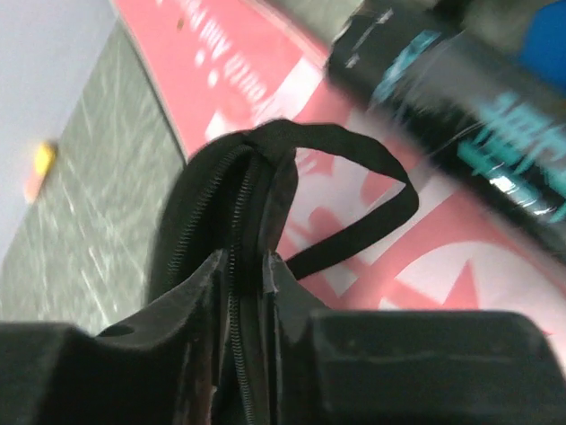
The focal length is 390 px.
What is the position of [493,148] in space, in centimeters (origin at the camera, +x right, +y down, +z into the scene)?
(8.9, -2.7, 16.8)

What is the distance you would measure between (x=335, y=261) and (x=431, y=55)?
5.32 inches

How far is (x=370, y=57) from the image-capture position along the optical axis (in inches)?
7.77

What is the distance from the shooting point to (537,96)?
16.2 cm

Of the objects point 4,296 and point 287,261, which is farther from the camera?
point 4,296

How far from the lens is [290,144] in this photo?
0.553ft

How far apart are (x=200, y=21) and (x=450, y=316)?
1.085ft

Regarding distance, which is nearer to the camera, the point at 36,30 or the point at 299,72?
the point at 299,72

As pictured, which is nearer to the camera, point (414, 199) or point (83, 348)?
point (83, 348)

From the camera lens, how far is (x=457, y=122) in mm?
177

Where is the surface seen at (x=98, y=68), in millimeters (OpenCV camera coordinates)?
(-226, -176, 461)

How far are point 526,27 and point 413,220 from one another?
0.385 feet

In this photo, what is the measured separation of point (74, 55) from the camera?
1.454ft

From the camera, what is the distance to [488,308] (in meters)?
0.210

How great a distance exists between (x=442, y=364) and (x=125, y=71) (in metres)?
0.473

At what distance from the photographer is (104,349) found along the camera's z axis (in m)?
0.044

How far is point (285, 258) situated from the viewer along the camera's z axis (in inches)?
11.30
